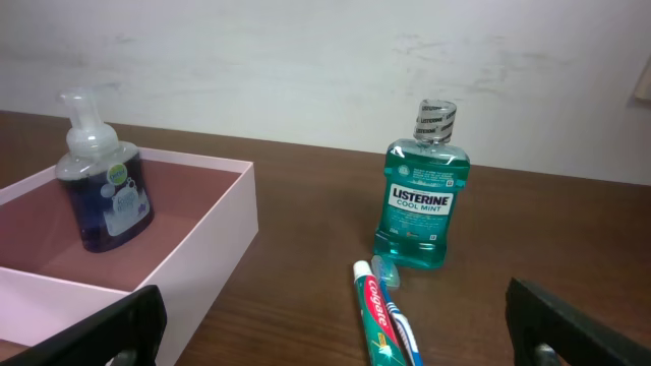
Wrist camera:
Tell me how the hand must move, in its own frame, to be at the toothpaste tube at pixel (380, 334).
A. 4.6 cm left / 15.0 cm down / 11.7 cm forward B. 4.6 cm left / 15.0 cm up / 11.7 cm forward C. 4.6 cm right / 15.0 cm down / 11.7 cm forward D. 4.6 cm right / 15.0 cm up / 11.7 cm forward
C

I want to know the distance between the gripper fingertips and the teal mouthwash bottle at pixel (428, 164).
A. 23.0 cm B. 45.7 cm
A

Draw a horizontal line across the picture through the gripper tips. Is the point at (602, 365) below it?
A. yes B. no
A

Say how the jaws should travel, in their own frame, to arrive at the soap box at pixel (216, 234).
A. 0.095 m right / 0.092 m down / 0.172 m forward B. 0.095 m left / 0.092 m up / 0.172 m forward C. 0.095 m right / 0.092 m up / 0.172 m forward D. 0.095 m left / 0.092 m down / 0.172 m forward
D

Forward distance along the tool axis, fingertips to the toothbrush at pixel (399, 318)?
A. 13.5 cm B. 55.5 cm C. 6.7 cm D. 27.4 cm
A

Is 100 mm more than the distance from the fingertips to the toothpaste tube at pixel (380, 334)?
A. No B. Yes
A

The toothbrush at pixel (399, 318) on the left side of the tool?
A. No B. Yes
A

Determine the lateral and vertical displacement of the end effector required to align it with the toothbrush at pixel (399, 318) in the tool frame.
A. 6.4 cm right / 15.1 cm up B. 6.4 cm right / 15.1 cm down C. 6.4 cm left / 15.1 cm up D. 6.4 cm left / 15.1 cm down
B

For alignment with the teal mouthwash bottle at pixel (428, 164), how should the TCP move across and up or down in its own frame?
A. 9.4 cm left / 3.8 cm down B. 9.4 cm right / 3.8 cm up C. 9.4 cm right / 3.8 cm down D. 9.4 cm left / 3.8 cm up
C

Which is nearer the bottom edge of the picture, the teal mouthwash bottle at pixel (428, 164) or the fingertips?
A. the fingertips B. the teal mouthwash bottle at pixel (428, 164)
A

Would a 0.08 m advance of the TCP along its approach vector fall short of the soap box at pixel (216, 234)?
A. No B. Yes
B

